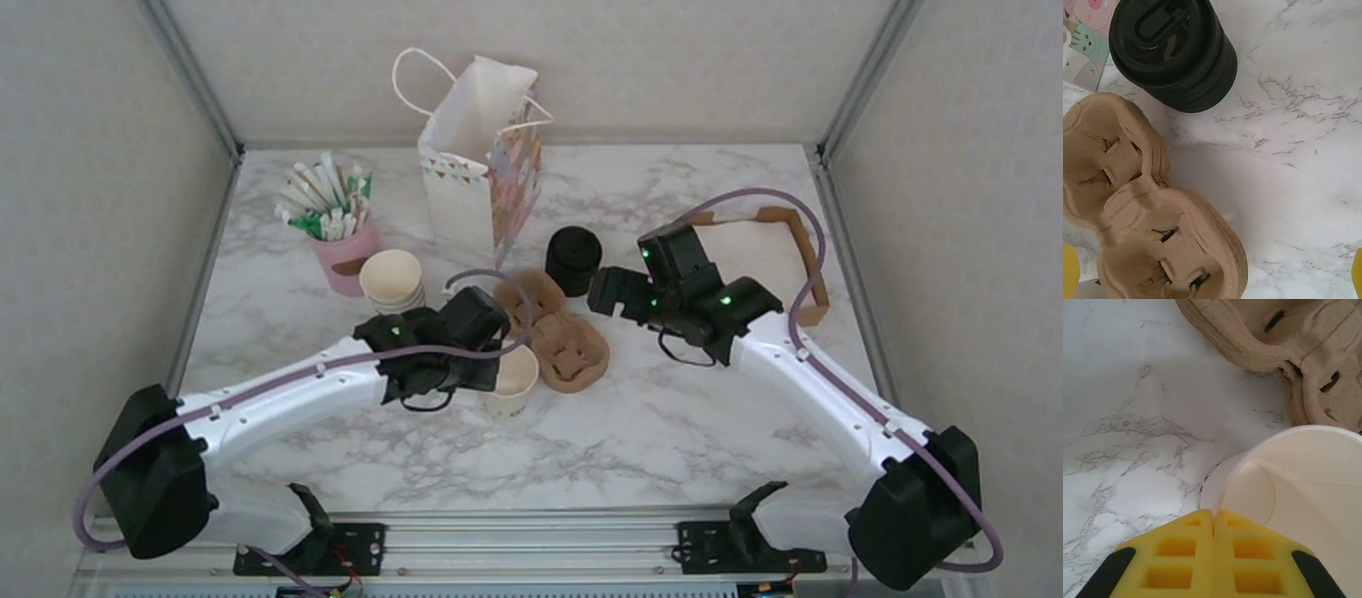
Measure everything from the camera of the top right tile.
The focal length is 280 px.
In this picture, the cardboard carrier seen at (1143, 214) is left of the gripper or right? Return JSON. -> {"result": "left"}
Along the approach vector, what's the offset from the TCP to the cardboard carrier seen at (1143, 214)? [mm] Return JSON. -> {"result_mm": 106}
